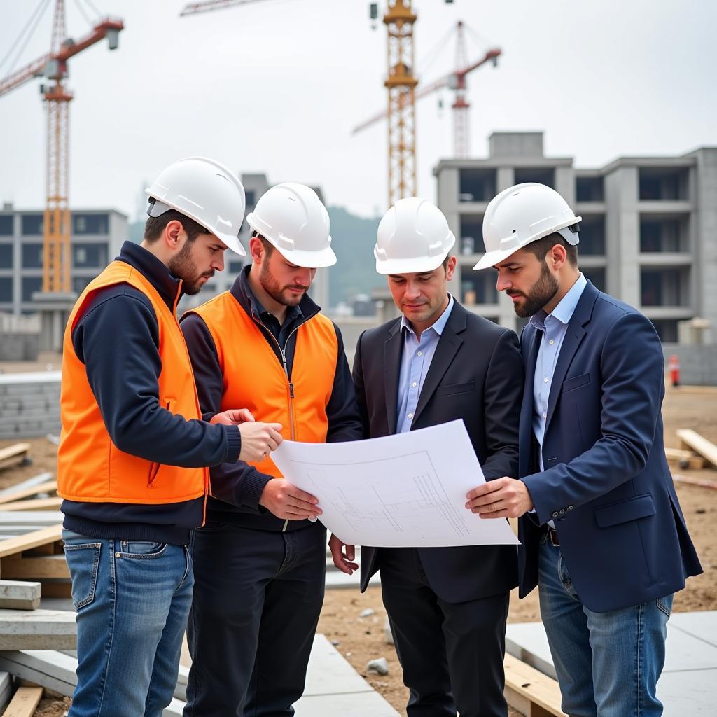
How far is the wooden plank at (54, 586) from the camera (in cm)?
520.7
